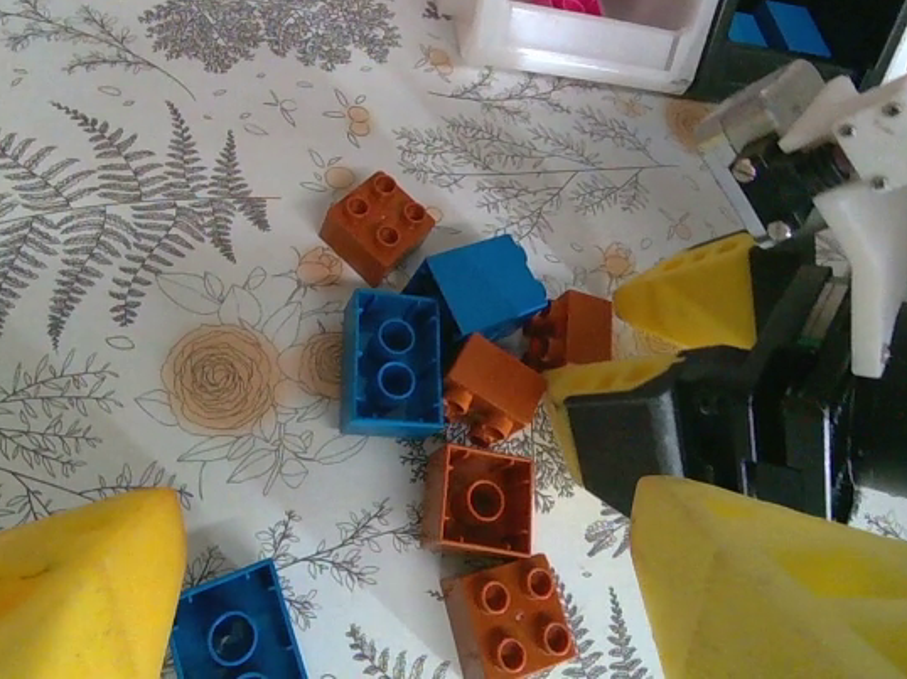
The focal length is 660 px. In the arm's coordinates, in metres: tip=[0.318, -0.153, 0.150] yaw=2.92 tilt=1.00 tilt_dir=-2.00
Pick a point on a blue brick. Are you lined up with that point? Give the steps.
Blue brick: at (238, 629)
Going straight down, the gripper lands at: (290, 584)
Gap right in the image ≈ -0.014 m
Gap up in the image ≈ -0.011 m
Image right, in the arm's axes = (cos(yaw), sin(yaw)) = (cos(2.92), sin(2.92)) = (-0.976, 0.220)
Image up, in the arm's axes = (-sin(yaw), cos(yaw)) = (-0.220, -0.976)
Move = gap right * image right + gap up * image up = -0.014 * (-0.976, 0.220) + (-0.011) * (-0.220, -0.976) = (0.016, 0.008) m
New position = tip + move = (0.318, -0.153) + (0.016, 0.008) = (0.334, -0.145) m
Distance to move = sqrt(0.016^2 + 0.008^2) = 0.018 m
Lined up (within 0.02 m)? 0.018 < 0.02, so yes
